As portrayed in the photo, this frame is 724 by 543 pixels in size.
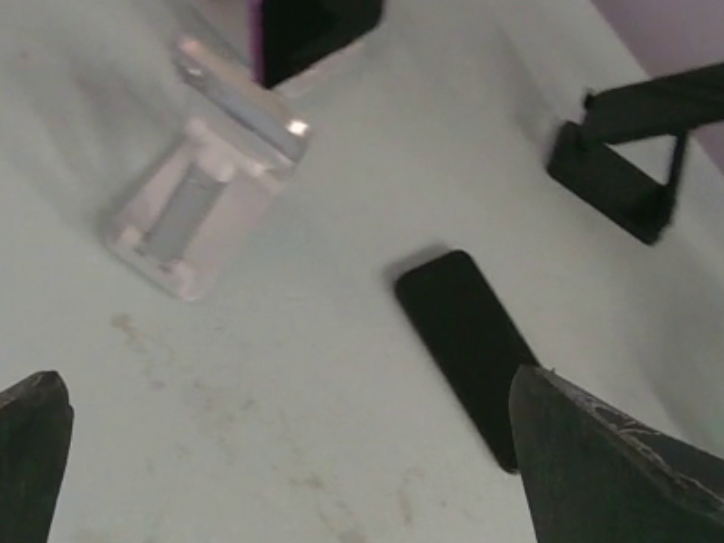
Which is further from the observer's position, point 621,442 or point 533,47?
point 533,47

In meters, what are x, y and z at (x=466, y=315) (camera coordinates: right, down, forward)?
(0.068, 0.030, 0.526)

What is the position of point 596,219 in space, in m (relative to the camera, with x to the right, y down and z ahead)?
(0.188, -0.041, 0.651)

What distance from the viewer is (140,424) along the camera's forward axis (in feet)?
1.295

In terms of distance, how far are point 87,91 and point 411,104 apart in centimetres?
25.0

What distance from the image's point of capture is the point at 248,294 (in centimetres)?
46.3

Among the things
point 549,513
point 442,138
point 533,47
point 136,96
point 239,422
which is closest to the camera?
point 549,513

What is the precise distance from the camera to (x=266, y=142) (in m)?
0.364

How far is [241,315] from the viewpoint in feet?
1.487

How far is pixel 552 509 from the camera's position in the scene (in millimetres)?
127

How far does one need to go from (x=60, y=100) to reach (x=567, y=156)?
1.294 feet

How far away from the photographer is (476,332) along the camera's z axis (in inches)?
20.62

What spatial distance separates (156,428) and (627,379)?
0.349m

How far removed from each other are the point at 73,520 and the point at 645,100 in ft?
1.651

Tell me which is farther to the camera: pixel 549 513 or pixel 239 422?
pixel 239 422

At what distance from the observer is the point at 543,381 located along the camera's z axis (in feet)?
0.442

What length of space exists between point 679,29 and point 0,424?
860mm

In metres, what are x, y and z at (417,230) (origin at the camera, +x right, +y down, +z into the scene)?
(0.037, -0.028, 0.552)

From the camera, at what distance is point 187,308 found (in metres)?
0.439

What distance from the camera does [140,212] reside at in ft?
1.449

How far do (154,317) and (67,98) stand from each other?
0.153 m

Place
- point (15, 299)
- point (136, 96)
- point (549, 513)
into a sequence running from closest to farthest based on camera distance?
point (549, 513)
point (15, 299)
point (136, 96)

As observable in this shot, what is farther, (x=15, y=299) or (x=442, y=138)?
(x=442, y=138)
